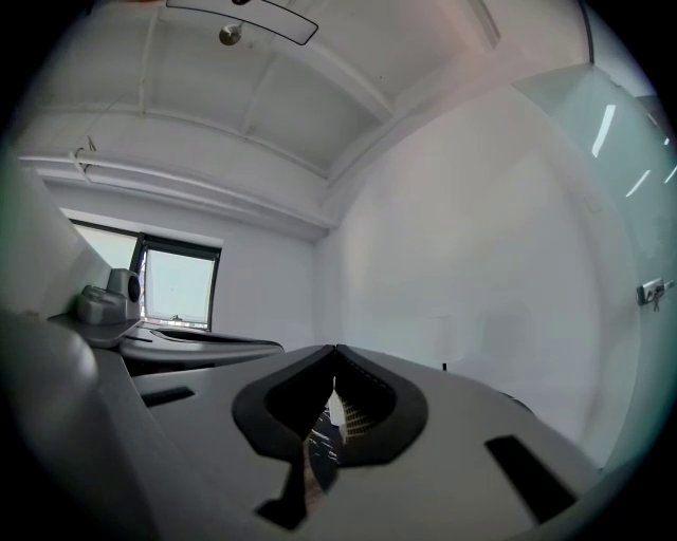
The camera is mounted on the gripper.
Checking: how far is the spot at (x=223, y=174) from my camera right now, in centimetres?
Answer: Maybe 135.0 cm.
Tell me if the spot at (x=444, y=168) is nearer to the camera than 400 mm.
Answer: nope
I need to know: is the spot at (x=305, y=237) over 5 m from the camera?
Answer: nope
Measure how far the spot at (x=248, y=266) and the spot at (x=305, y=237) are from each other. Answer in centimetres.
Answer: Around 74.7 cm.
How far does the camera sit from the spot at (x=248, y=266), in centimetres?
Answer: Around 146.8 cm.
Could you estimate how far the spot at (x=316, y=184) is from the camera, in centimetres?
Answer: Roughly 219.4 cm from the viewpoint.
